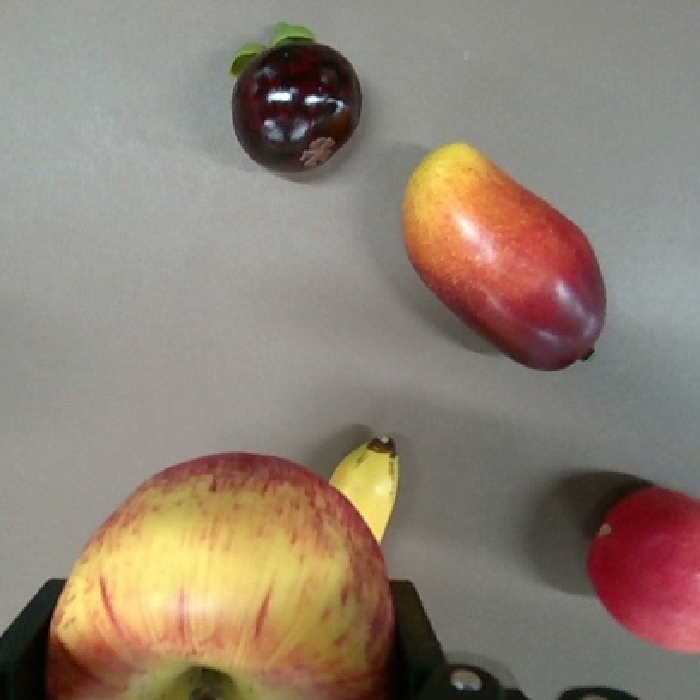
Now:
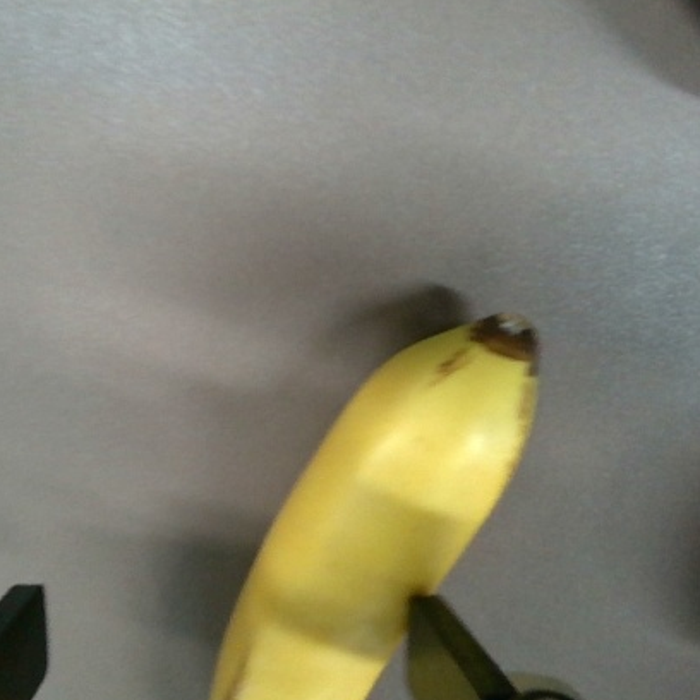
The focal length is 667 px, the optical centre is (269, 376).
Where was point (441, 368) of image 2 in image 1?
[358, 460]
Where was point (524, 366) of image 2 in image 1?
[389, 455]
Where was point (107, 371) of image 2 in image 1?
hidden
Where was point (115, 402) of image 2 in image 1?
hidden
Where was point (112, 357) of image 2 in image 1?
hidden
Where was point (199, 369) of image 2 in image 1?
hidden
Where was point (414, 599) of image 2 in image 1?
on the gripper
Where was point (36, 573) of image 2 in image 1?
hidden
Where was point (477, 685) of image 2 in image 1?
on the gripper
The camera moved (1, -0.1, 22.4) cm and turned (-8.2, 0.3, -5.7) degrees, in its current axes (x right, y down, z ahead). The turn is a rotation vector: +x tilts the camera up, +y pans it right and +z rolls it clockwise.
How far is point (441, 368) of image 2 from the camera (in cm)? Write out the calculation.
In image 1: (358, 460)
Lens distortion: small
With the camera's turn undone = (358, 460) rotated by (8.2, -0.3, 5.7) degrees = (350, 372)
Parallax in x = 350 - 441 = -91 px
Pixels from centre = 350 - 269 = 81 px
Depth = (focal length * move right - pixels from centre * move ahead) / parallax = (667 * 1 - 81 * 22.4) / (-91) = (667 - 1814.4) / (-91) = -1147.4 / (-91) = 12.6 cm
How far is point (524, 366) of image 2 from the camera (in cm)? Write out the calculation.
In image 1: (389, 455)
Lens distortion: small
With the camera's turn undone = (389, 455) rotated by (8.2, -0.3, 5.7) degrees = (381, 371)
Parallax in x = 381 - 524 = -143 px
Pixels from centre = 381 - 269 = 112 px
Depth = (focal length * move right - pixels from centre * move ahead) / parallax = (667 * 1 - 112 * 22.4) / (-143) = (667 - 2508.8) / (-143) = -1841.8 / (-143) = 12.9 cm
